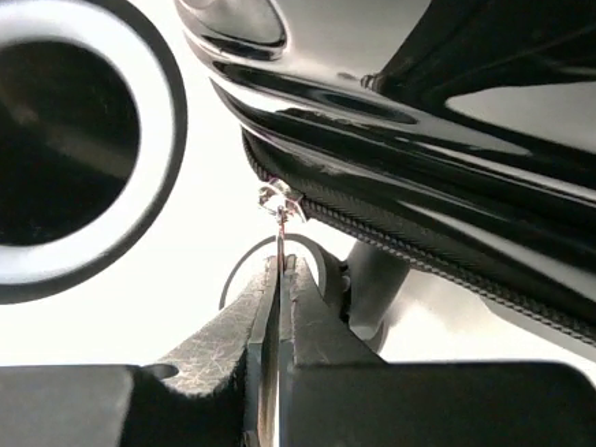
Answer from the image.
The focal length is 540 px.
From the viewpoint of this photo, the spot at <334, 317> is 4 inches away.
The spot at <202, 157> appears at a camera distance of 14 inches.
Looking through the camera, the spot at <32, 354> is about 14 inches away.
